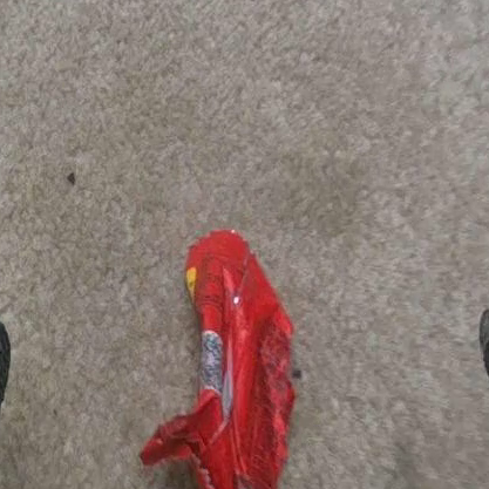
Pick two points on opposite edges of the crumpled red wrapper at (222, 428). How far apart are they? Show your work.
True size ≈ 3.4 cm
Edge pixels: (161, 425), (289, 432)
Apparent size = sqrt((289 - 161)^2 + (432 - 425)^2) = 128 px
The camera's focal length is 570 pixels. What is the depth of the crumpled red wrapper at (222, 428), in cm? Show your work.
Distance = focal length * true size / apparent size = 570 * 3.4 / 128 = 15.1 cm
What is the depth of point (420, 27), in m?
0.202
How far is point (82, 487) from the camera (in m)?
0.149
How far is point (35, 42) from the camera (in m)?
0.192
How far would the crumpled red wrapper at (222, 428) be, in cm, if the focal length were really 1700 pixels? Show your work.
Distance = focal length * true size / apparent size = 1700 * 3.4 / 128 = 45.2 cm
